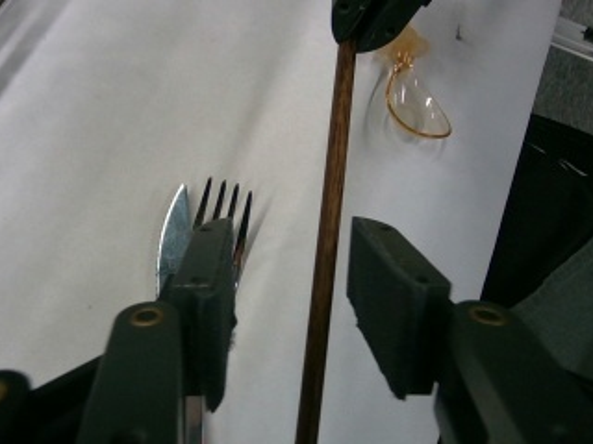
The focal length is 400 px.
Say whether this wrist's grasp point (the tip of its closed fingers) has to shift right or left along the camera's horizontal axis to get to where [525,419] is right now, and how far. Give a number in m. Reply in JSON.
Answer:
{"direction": "right", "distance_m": 0.029}

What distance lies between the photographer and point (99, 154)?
0.165 meters

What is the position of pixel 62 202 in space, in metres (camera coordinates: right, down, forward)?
(-0.097, -0.008, 0.157)

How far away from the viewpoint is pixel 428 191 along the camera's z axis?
186 mm

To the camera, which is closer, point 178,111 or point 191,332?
point 191,332

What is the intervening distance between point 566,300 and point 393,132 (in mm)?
147

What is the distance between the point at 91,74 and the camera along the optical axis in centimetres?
17.3

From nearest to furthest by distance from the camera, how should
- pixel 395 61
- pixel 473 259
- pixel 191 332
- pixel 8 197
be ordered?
pixel 191 332, pixel 8 197, pixel 473 259, pixel 395 61

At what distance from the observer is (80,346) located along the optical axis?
145 mm

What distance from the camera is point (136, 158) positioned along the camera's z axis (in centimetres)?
16.7

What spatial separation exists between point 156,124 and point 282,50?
0.071 m

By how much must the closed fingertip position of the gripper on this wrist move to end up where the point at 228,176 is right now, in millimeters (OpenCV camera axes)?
(-28, -27, 58)

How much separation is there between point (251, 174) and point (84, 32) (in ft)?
0.342

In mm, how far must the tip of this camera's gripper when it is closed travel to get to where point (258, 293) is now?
54

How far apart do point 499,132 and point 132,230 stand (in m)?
0.175

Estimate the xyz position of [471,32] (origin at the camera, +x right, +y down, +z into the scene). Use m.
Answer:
(0.089, -0.098, 0.214)

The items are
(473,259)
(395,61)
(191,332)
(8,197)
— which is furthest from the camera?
(395,61)

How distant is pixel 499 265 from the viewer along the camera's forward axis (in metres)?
0.249

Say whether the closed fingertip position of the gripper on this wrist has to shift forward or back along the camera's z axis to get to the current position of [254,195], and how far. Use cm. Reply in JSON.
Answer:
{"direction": "forward", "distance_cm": 5.8}

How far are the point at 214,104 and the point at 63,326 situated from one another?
0.112 meters

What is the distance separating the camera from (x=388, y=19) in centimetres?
12.0

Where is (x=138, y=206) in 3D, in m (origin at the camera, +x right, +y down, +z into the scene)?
(-0.066, -0.007, 0.162)

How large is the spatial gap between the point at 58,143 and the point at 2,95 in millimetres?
35

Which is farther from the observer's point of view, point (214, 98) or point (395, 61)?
point (395, 61)

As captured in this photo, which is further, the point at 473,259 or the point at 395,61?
the point at 395,61

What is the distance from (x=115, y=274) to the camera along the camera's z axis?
15.4 centimetres

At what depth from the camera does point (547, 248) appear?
254 millimetres
